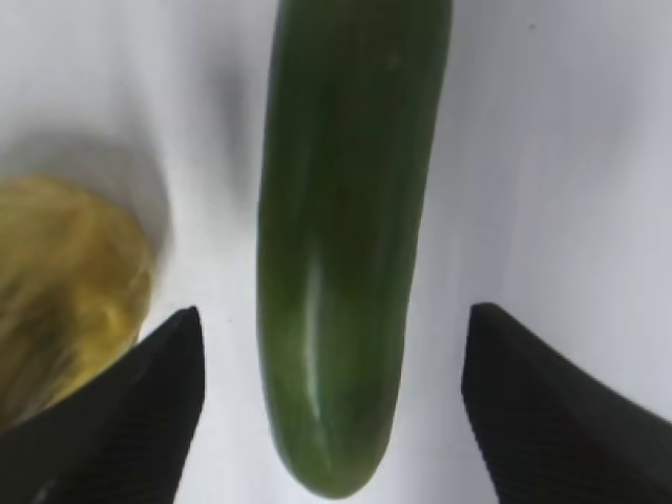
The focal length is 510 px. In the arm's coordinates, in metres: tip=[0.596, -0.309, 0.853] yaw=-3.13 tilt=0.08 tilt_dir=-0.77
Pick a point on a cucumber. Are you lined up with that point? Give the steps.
Cucumber: at (337, 263)
Spot straight below the gripper: (335, 308)
Gap right in the image ≈ 0.001 m
Gap up in the image ≈ 0.012 m
Image right, in the arm's axes = (cos(yaw), sin(yaw)) = (cos(-3.13), sin(-3.13)) = (-1.000, -0.012)
Image up, in the arm's axes = (-sin(yaw), cos(yaw)) = (0.012, -1.000)
Move = gap right × image right + gap up × image up = 0.001 × (-1.000, -0.012) + 0.012 × (0.012, -1.000) = (-0.001, -0.012) m
Goal = tip + move = (0.596, -0.309) + (-0.001, -0.012) = (0.595, -0.321) m
Distance to move = √((-0.001)² + (-0.012)²) = 0.012 m
Lined up (within 0.02 m)? 0.012 < 0.02, so yes
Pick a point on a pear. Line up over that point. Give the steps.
Pear: at (62, 284)
Spot straight below the gripper: (335, 308)
Gap right in the image ≈ -0.065 m
Gap up in the image ≈ 0.011 m
Image right, in the arm's axes = (cos(yaw), sin(yaw)) = (cos(-3.13), sin(-3.13)) = (-1.000, -0.012)
Image up, in the arm's axes = (-sin(yaw), cos(yaw)) = (0.012, -1.000)
Move = gap right × image right + gap up × image up = -0.065 × (-1.000, -0.012) + 0.011 × (0.012, -1.000) = (0.065, -0.010) m
Goal = tip + move = (0.596, -0.309) + (0.065, -0.010) = (0.661, -0.319) m
Distance to move = √(0.065² + (-0.010)²) = 0.066 m
Lined up to begin with (within 0.02 m)? 0.066 ≥ 0.02, so no
